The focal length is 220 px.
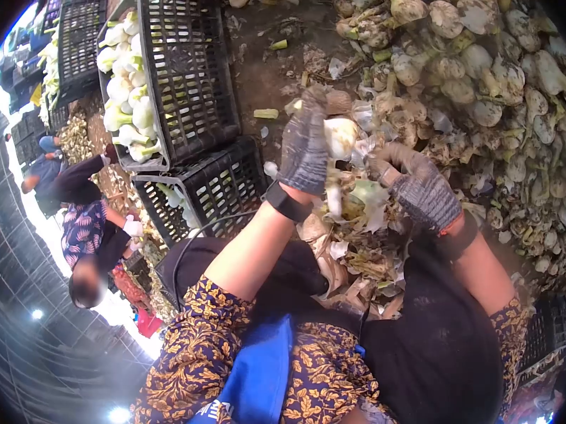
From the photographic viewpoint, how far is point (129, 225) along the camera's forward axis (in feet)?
3.198

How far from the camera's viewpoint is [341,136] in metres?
0.223

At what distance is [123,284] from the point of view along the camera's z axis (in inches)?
76.21

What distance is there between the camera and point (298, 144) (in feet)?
0.703

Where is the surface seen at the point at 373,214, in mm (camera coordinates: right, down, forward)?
(146, 3, 334)

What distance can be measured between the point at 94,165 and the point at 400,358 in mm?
1553

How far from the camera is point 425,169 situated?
19.5 centimetres

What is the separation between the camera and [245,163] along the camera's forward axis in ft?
1.592

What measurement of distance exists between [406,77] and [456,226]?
0.717 ft

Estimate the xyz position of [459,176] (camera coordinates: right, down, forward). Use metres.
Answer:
(0.340, -0.073, 0.316)

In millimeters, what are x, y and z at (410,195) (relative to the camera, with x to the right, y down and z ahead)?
(130, -18, 196)

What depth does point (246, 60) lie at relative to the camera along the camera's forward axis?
16.25 inches

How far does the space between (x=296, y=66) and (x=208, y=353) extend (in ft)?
1.609

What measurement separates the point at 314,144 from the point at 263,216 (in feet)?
0.314

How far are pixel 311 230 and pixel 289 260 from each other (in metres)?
0.096

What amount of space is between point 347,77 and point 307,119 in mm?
240

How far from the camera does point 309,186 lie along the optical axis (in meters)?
0.228

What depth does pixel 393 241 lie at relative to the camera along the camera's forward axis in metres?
0.411
